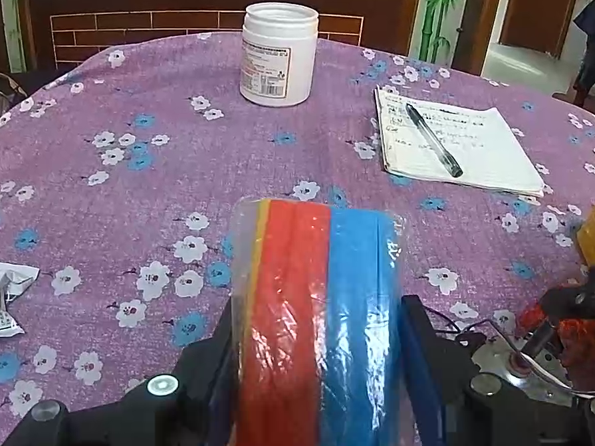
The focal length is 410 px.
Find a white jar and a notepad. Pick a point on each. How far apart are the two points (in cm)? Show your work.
White jar: pixel (278, 32), depth ≈ 40.6 cm
Notepad: pixel (492, 161), depth ≈ 41.0 cm
Offset in the image plane ≈ 26.5 cm
Depth offset = 41.0 - 40.6 = 0.4 cm
Total distance = √(offset in the image plane² + depth offset²) = √(26.5² + 0.4²) = 26.5 cm
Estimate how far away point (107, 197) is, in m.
0.297
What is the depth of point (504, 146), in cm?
43.6
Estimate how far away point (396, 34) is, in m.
1.103
